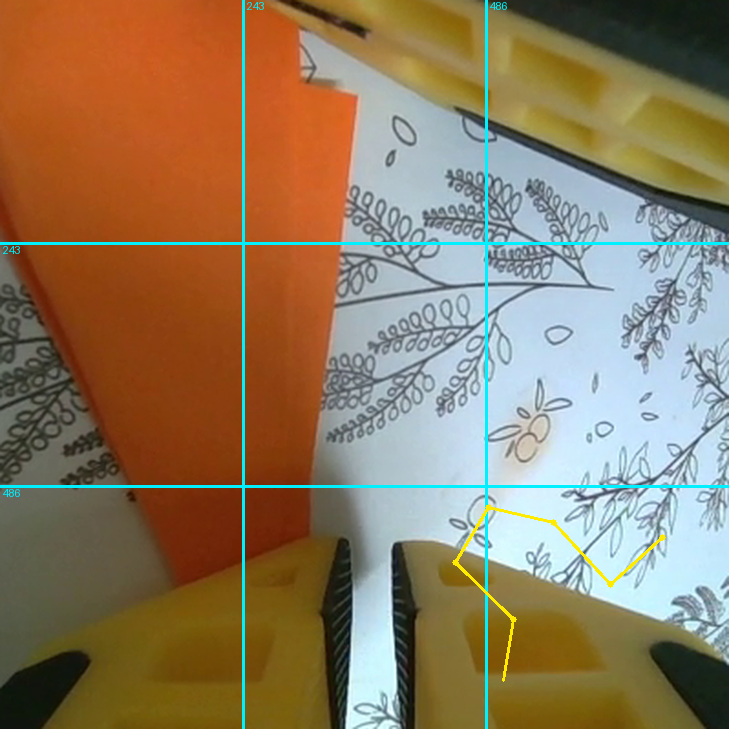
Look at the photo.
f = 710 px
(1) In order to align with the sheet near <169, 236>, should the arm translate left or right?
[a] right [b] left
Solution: [b]
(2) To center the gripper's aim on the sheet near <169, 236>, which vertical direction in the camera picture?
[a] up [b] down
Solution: [a]
